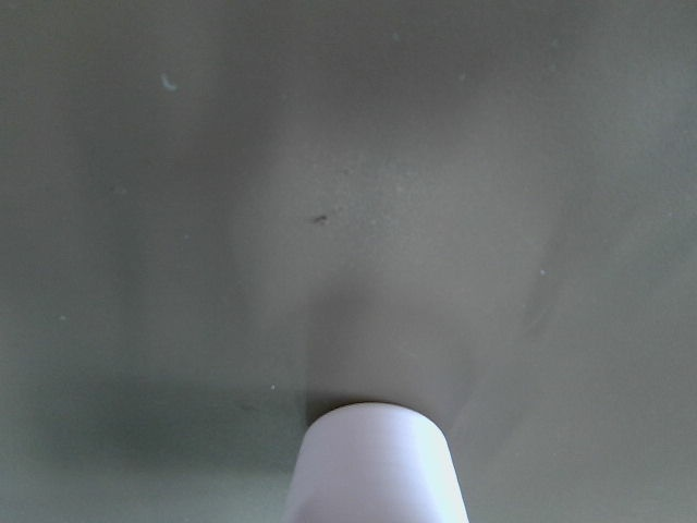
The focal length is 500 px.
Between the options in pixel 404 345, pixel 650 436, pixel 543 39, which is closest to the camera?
pixel 543 39

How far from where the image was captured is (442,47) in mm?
110

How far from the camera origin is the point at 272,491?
0.775ft

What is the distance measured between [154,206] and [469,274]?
0.092 m

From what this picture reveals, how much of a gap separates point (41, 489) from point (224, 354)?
0.148 m

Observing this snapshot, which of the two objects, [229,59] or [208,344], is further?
[208,344]

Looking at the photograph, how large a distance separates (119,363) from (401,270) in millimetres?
108

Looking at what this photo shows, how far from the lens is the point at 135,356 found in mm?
178

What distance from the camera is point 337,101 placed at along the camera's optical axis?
0.118m

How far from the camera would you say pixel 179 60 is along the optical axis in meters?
0.113

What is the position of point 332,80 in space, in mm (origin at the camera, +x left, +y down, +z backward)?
(4, -41, -115)

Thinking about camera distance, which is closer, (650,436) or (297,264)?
(297,264)

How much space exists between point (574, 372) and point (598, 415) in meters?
0.030

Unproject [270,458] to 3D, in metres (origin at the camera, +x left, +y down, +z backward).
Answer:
(0.034, 0.086, -0.218)

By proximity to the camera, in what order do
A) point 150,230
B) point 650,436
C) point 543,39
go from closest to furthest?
point 543,39, point 150,230, point 650,436

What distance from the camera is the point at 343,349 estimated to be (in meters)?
0.172

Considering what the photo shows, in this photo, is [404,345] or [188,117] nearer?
[188,117]

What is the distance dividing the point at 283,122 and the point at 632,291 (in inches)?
4.47

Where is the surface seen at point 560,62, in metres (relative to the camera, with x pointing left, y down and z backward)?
(-0.046, -0.044, -0.111)

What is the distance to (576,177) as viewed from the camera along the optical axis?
128 millimetres

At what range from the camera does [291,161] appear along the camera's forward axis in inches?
5.05

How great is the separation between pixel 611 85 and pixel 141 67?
10.7 cm

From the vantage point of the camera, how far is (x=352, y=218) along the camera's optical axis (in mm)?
138
